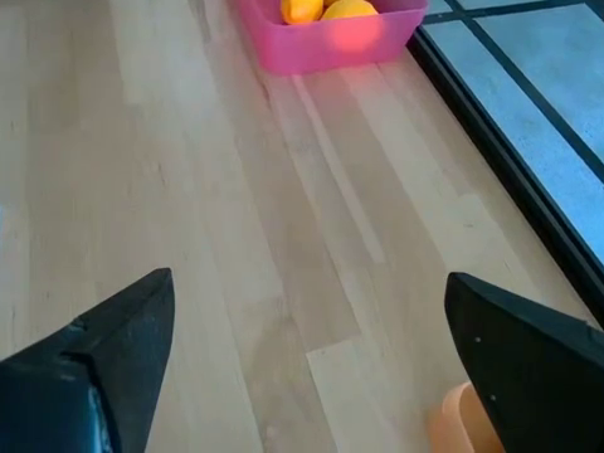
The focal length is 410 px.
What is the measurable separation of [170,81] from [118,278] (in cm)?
22.9

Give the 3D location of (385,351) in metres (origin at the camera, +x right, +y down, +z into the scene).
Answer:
(0.062, 0.094, 0.311)

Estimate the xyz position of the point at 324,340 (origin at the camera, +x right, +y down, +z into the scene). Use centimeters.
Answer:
(1.6, 8.5, 30.9)

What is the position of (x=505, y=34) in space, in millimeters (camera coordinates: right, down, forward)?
(991, -939, 2049)

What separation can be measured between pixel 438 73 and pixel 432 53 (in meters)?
0.033

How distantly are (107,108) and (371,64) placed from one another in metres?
0.295

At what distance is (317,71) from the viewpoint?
1.518 ft

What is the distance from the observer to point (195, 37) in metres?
0.473

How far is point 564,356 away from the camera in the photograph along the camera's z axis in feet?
0.222

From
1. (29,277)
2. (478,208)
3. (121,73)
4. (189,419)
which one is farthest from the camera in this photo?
(121,73)

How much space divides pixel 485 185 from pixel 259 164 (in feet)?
0.716

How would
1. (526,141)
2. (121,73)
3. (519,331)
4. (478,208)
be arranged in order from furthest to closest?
(526,141)
(121,73)
(478,208)
(519,331)

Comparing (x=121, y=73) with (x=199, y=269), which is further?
(x=121, y=73)

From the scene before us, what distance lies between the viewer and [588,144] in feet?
5.593

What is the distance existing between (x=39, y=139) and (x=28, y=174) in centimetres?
4.2

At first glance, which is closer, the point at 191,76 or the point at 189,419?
the point at 189,419

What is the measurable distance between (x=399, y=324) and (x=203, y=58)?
1.144 ft

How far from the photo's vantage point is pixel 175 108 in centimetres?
41.1

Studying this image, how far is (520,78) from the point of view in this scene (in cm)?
187.7

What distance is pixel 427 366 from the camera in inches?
12.19

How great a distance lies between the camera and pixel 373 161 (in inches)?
15.91

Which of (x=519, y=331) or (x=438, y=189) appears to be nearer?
(x=519, y=331)

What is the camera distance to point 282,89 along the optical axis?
1.448 ft
